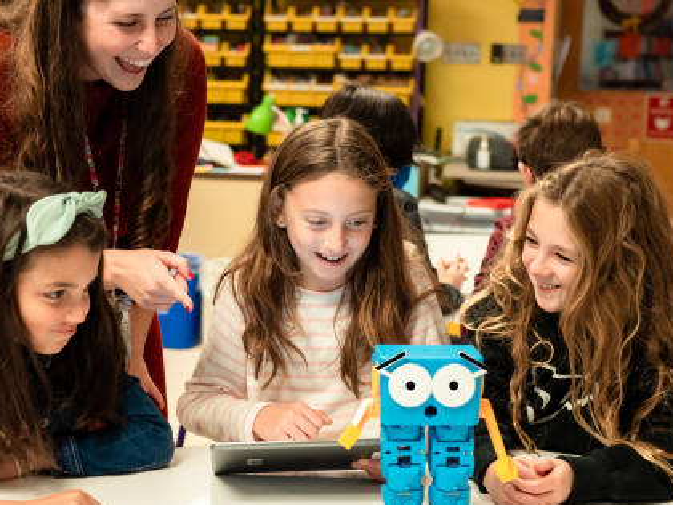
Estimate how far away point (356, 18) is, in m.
4.73
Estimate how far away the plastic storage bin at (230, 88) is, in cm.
493.0
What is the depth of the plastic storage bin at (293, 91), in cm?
486.7
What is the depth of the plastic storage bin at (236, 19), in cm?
484.0
